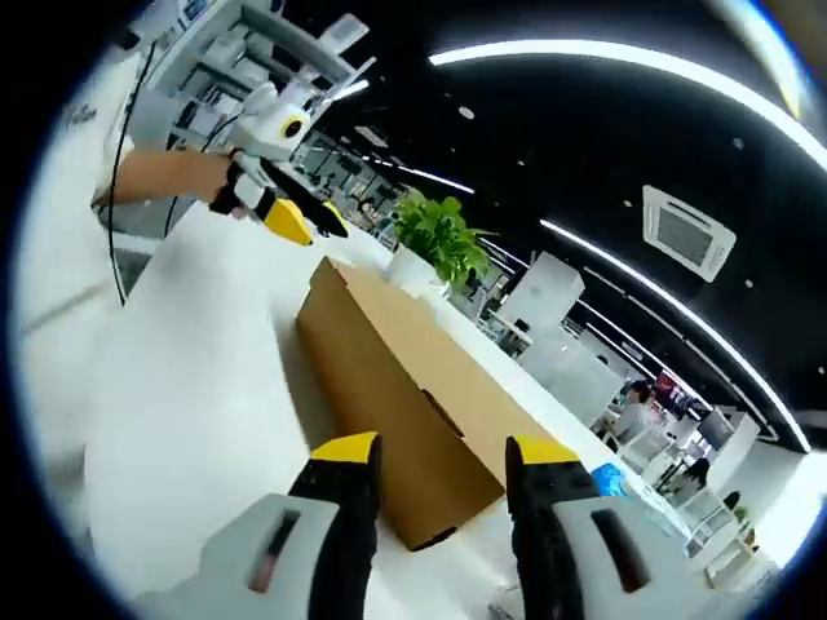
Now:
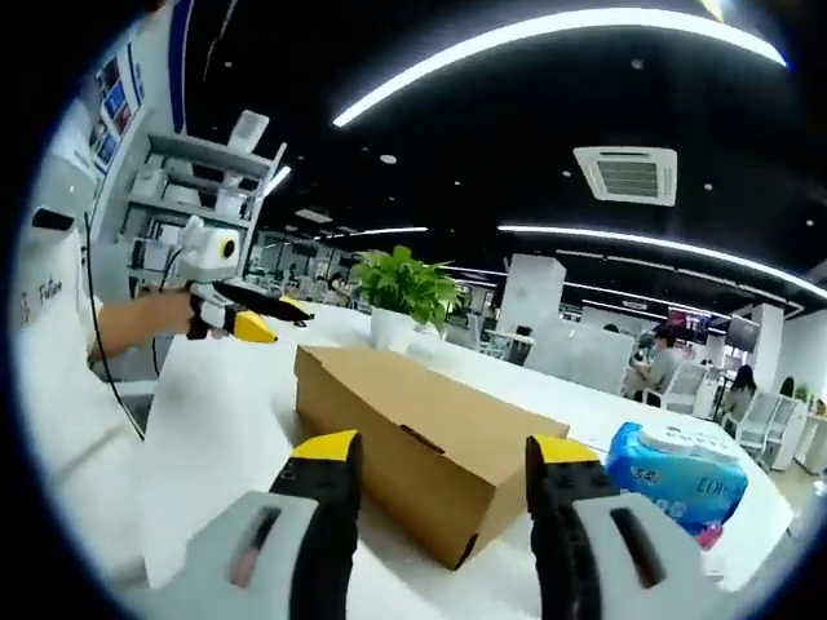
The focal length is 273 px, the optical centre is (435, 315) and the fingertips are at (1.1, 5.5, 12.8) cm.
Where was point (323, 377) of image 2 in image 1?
[343, 299]
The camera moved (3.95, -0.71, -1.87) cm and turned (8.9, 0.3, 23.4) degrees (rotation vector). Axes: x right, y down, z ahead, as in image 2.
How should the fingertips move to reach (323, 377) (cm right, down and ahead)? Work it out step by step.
Match in image 1: (343, 299)
Lens distortion: too large to triangulate
Estimated depth: about 26.2 cm
Right of the camera: about -11.7 cm
Down from the camera: about 6.5 cm
From the fingertips = (right, down, depth) - fingertips = (-11.7, 6.5, 26.2) - (1.1, 5.5, 12.8) = (-12.8, 1.0, 13.4) cm
Between the fingers? no
